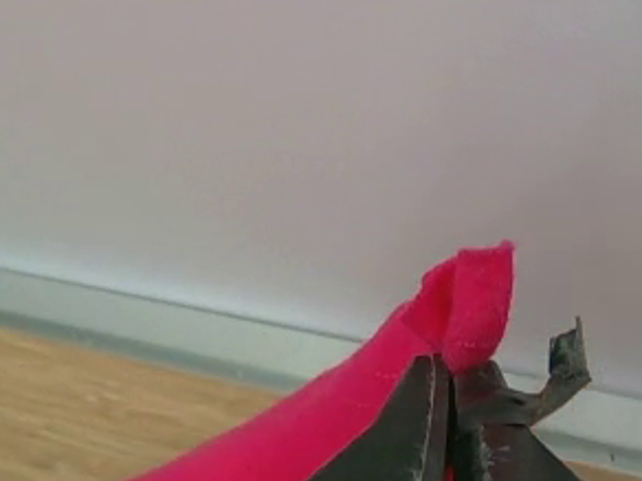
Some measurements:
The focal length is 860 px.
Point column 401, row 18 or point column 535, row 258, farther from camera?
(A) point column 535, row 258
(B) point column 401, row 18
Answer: (A) point column 535, row 258
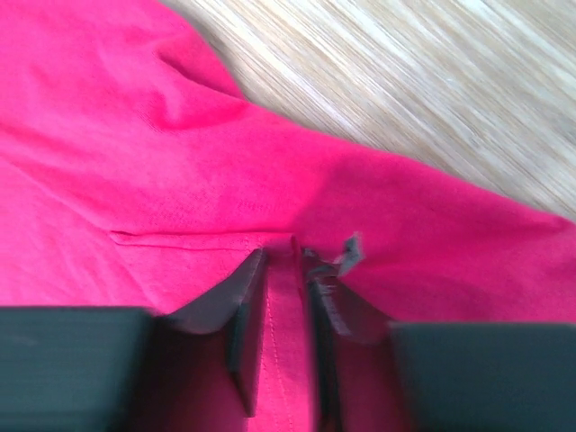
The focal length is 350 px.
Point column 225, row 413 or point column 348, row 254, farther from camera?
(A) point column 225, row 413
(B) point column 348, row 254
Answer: (B) point column 348, row 254
